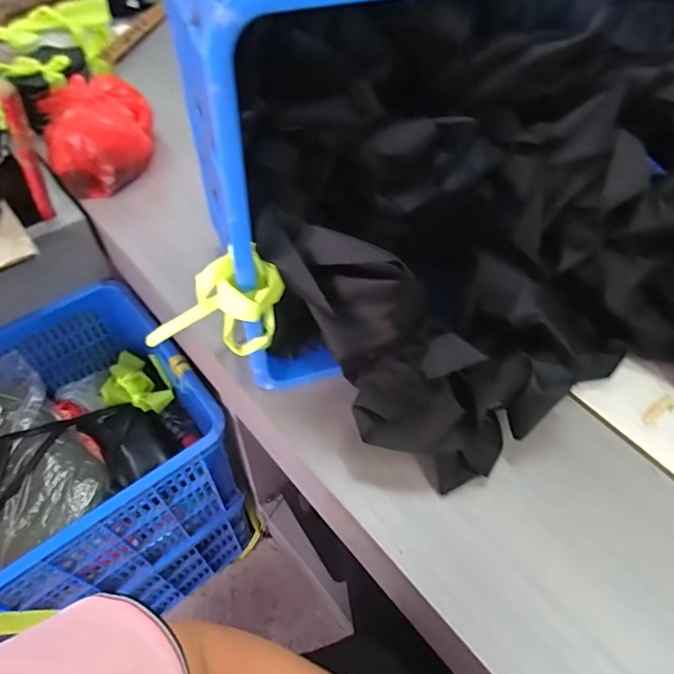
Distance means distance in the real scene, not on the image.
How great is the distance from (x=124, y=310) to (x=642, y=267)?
0.831m

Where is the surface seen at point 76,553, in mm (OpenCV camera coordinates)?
(-378, 315, 665)

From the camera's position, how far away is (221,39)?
0.287 metres

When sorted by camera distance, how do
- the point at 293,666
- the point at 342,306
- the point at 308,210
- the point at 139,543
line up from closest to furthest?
1. the point at 293,666
2. the point at 342,306
3. the point at 308,210
4. the point at 139,543

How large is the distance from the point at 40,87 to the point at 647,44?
944 millimetres

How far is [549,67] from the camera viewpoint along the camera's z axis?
0.498m

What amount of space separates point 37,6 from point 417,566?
1.318 meters

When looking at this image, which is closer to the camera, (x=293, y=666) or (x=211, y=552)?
(x=293, y=666)

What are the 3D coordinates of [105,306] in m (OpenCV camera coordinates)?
(-0.437, -0.056, 0.879)

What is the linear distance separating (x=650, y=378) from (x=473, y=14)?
1.533 ft

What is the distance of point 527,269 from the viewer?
518 mm

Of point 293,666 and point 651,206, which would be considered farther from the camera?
point 651,206

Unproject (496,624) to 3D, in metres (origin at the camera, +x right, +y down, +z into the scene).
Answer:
(0.158, 0.288, 0.472)

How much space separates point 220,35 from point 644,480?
59.3 cm

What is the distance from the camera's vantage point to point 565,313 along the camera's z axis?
572 mm

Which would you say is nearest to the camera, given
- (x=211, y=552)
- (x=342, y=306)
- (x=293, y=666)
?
(x=293, y=666)

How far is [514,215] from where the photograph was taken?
0.519m

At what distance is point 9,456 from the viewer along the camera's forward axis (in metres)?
0.736

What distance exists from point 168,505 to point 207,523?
0.164 metres

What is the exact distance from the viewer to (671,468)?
539 mm

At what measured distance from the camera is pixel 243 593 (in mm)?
1079

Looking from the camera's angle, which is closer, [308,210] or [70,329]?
[308,210]

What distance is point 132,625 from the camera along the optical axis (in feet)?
0.904
